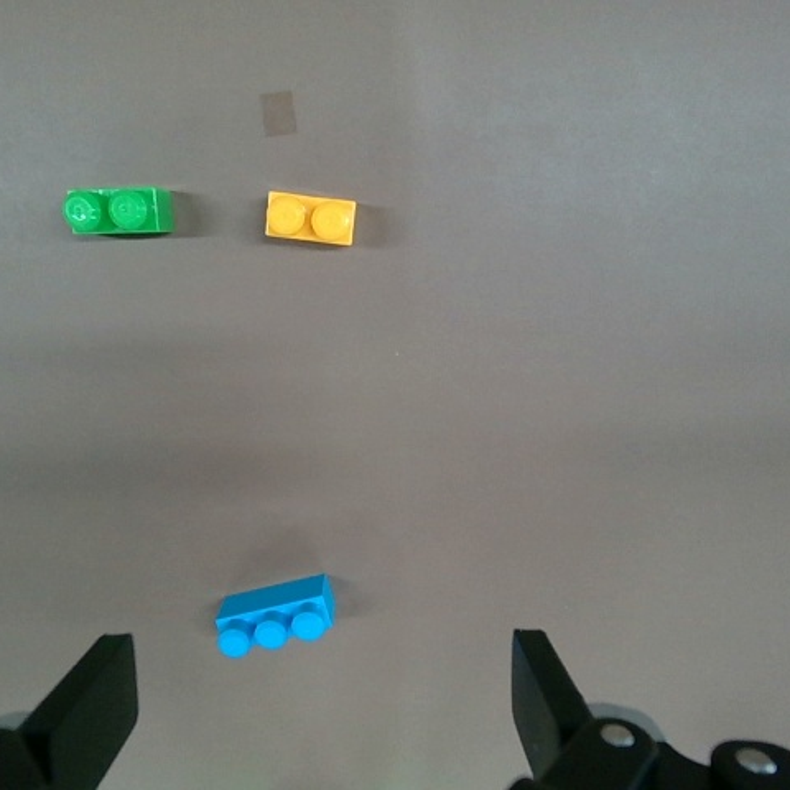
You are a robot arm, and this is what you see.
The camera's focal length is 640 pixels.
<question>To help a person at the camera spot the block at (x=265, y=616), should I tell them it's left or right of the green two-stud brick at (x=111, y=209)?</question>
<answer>Right.</answer>
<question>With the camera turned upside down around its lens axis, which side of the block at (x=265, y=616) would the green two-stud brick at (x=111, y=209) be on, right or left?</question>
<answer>Right.</answer>
